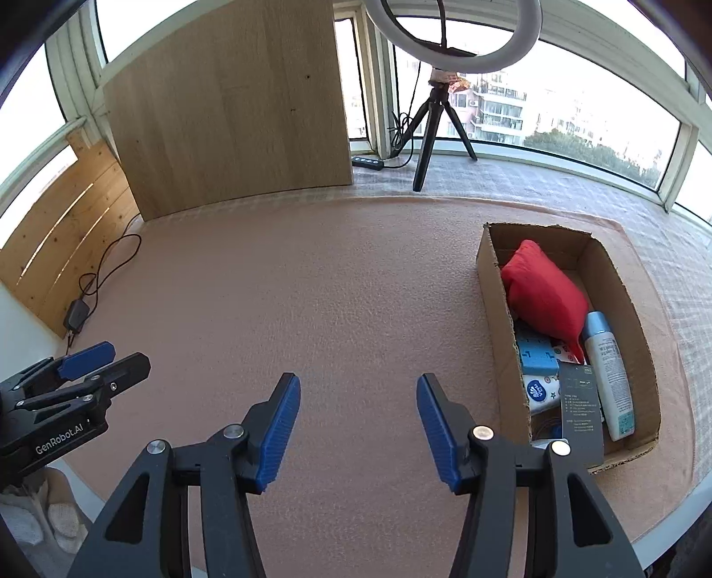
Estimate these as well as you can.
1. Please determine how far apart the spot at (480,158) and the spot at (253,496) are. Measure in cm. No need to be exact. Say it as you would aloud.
sixty-seven centimetres
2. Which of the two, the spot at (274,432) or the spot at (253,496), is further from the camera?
the spot at (253,496)
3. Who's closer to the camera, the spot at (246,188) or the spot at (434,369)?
the spot at (434,369)
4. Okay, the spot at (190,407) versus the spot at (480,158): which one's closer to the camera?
the spot at (190,407)
